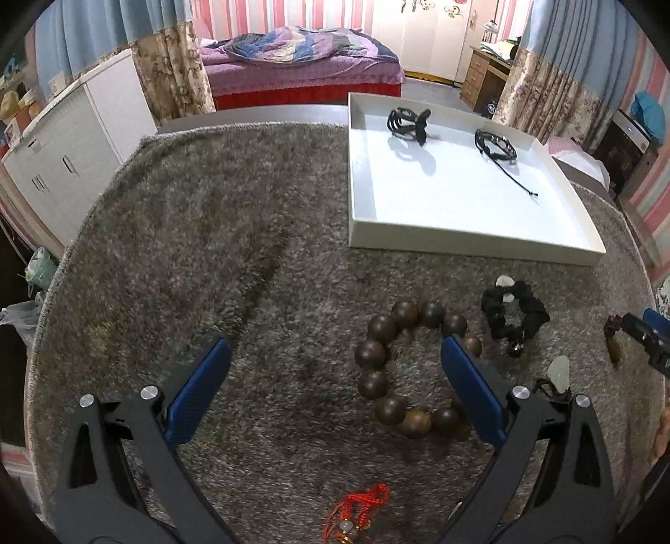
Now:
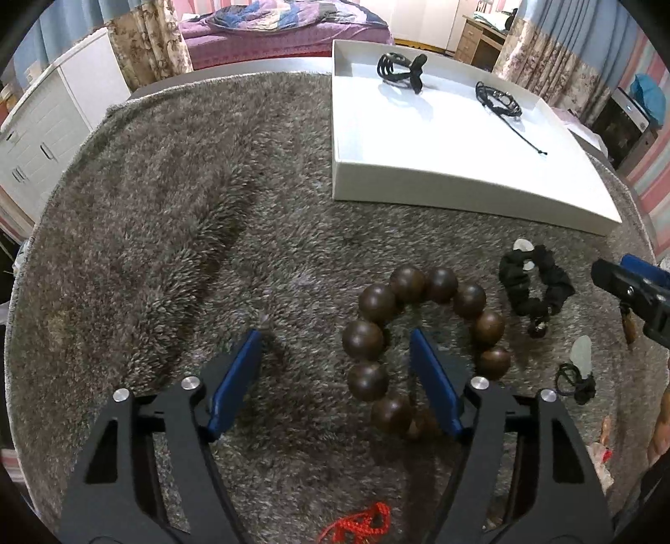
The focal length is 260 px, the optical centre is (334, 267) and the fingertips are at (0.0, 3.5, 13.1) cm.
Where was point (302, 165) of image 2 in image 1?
[325, 216]
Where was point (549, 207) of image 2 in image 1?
[533, 248]
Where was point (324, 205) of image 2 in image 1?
[342, 251]
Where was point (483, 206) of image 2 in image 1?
[472, 251]
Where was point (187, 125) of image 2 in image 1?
[223, 170]
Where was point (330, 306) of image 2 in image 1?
[346, 329]
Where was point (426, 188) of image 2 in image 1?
[424, 239]
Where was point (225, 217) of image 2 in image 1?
[265, 258]
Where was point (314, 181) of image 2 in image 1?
[334, 230]
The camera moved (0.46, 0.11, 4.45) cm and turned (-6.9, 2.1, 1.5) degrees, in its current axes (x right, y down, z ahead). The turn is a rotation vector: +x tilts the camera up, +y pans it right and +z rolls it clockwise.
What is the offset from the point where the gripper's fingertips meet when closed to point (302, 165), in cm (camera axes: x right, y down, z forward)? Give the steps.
In image 1: (325, 216)
Lens distortion: too large to triangulate
Depth ~ 17.2 cm
Right of the camera ~ -2.2 cm
Down from the camera ~ -7.2 cm
From the fingertips = (right, down, depth) - fingertips = (-2.2, -7.2, 17.2) - (0.0, 3.5, 13.1) = (-2.2, -10.7, 4.1) cm
Would the fingertips close on that exact spot? no
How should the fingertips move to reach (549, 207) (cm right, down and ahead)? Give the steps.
In image 1: (533, 248)
Lens distortion: too large to triangulate
Depth ~ 14.9 cm
Right of the camera ~ 17.1 cm
Down from the camera ~ -4.7 cm
From the fingertips = (right, down, depth) - fingertips = (17.1, -4.7, 14.9) - (0.0, 3.5, 13.1) = (17.1, -8.2, 1.8) cm
Would the fingertips close on that exact spot? no
